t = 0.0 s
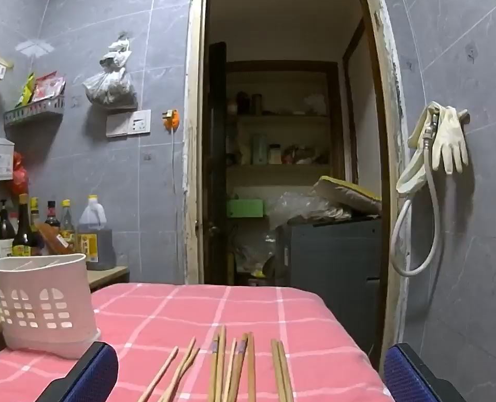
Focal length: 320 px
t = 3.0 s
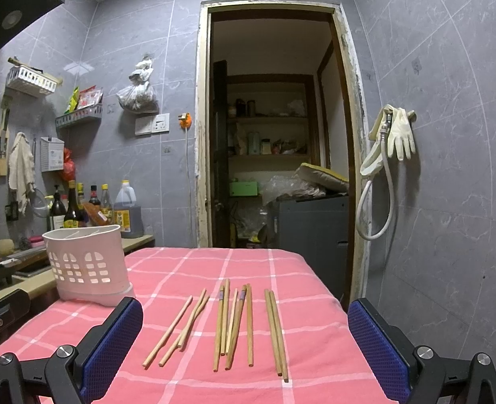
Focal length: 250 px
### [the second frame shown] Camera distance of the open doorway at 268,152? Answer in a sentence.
From where the picture was taken, the open doorway at 268,152 is about 91.4 in away.

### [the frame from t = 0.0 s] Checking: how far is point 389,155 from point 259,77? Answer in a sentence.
The segment joining point 389,155 and point 259,77 has a length of 63.4 in.

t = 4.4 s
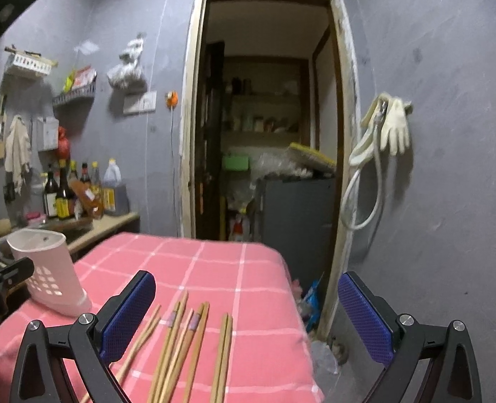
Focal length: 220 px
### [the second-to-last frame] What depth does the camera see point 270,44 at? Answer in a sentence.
Point 270,44 has a depth from the camera of 72.5 in.

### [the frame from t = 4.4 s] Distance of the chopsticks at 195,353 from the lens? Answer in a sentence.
From the lens, the chopsticks at 195,353 are about 8.6 in away.

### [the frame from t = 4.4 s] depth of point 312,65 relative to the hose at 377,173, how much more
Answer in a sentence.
The depth of point 312,65 minus the depth of the hose at 377,173 comes out to 43.3 in.

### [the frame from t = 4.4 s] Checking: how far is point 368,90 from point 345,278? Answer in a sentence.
The distance from point 368,90 to point 345,278 is 39.8 in.

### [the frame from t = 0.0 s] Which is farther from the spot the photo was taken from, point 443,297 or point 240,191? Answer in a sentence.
For point 443,297 versus point 240,191, the deeper object is point 240,191.

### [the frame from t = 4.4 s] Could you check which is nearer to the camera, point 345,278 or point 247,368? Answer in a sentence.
The nearer to the camera, of point 345,278 and point 247,368, is point 345,278.

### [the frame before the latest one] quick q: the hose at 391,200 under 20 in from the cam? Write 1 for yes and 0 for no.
0

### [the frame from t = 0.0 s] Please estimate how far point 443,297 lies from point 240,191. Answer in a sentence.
The distance of point 443,297 from point 240,191 is about 67.0 in.

